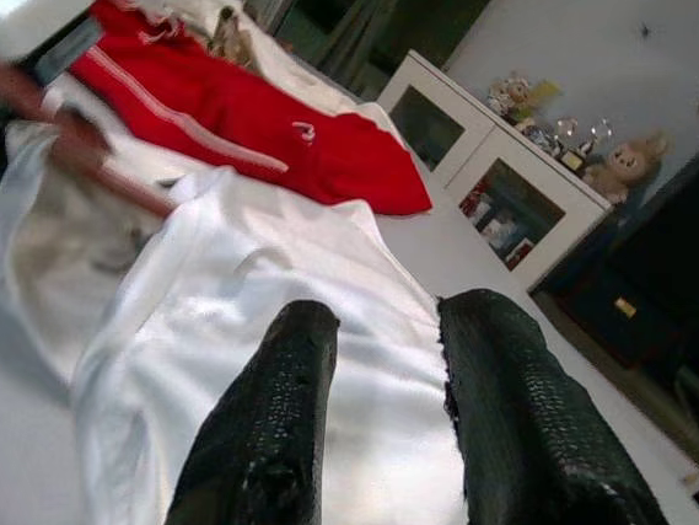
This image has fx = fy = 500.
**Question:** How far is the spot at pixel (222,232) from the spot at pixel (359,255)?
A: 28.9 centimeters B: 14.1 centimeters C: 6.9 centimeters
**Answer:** A: 28.9 centimeters

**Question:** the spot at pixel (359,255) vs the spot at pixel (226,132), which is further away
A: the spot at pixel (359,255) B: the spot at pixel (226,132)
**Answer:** A: the spot at pixel (359,255)

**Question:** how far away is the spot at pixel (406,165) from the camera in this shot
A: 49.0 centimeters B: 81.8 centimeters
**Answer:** B: 81.8 centimeters

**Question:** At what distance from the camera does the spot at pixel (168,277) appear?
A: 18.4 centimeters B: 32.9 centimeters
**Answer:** A: 18.4 centimeters

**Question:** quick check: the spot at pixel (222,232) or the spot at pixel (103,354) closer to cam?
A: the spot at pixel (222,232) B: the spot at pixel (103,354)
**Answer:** B: the spot at pixel (103,354)

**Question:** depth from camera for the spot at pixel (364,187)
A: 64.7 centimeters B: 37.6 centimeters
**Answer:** A: 64.7 centimeters

